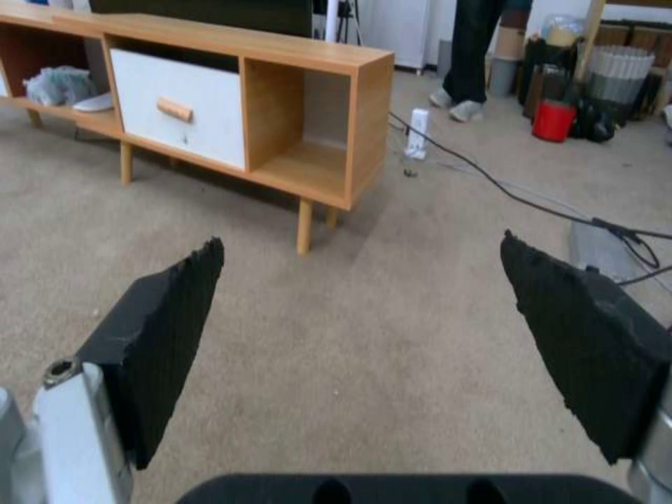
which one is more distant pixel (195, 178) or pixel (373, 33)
Pixel (373, 33).
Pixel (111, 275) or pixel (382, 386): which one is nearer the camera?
Pixel (382, 386).
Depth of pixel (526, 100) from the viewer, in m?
Roughly 2.37 m.
